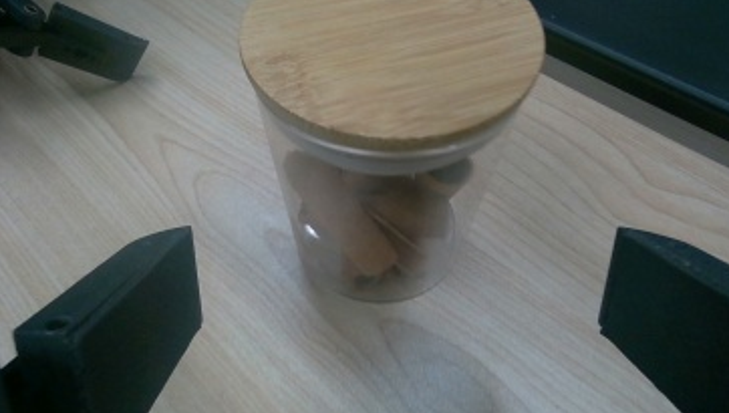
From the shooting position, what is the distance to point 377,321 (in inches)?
5.94

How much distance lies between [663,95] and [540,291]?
0.112 metres

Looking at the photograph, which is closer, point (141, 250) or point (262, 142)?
point (141, 250)

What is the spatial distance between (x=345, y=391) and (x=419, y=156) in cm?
8.9

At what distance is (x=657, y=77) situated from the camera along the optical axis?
0.631 ft

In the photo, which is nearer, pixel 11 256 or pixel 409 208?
pixel 409 208

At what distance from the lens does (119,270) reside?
0.226 feet

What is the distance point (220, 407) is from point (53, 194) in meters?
0.118

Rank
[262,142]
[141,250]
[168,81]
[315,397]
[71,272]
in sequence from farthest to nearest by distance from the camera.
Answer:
1. [168,81]
2. [262,142]
3. [71,272]
4. [315,397]
5. [141,250]

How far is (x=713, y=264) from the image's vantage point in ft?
0.227

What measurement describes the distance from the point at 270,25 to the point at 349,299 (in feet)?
0.309

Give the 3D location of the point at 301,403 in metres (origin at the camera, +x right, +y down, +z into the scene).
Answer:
(-0.020, 0.062, 0.137)

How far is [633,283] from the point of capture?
0.257 ft

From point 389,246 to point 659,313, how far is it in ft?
0.206

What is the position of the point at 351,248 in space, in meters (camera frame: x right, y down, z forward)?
(-0.004, 0.012, 0.123)

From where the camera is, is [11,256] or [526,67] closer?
[526,67]

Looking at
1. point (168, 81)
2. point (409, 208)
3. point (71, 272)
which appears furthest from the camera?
point (168, 81)

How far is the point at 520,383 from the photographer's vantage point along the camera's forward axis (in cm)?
14.0

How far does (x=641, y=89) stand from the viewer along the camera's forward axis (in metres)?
0.203

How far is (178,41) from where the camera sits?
23.4 cm

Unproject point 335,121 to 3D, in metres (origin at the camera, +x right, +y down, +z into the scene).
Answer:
(-0.005, -0.016, 0.083)

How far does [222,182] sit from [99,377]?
130mm

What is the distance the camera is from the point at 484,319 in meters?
0.151
